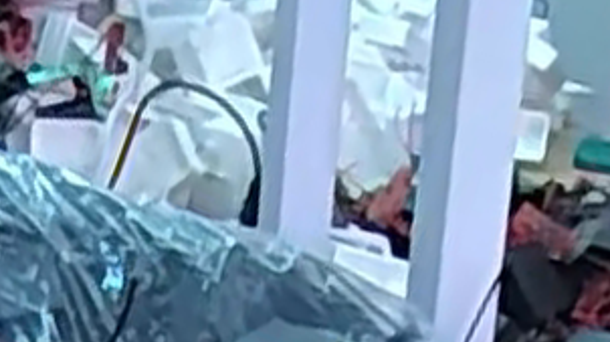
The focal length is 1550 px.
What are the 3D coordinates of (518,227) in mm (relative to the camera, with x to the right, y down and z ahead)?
(139, 37, 1037)

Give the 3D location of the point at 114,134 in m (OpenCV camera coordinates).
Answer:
(-0.151, -0.029, 1.223)

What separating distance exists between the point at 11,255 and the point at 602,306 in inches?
20.28

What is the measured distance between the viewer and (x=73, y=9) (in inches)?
54.64

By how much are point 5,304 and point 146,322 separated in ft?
0.18

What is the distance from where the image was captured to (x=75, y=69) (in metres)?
1.25

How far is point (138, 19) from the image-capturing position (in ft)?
4.48

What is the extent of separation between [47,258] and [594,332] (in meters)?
0.47

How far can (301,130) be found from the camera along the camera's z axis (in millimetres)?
995

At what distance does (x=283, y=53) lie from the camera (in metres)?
0.98

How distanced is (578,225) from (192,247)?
17.73 inches

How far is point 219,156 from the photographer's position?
1.19 metres

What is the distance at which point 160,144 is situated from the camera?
1.21m

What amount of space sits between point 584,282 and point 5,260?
529mm

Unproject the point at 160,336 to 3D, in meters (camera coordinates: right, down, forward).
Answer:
(-0.054, 0.062, 0.576)

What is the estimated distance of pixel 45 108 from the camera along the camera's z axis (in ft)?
3.94

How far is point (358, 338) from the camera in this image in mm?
614
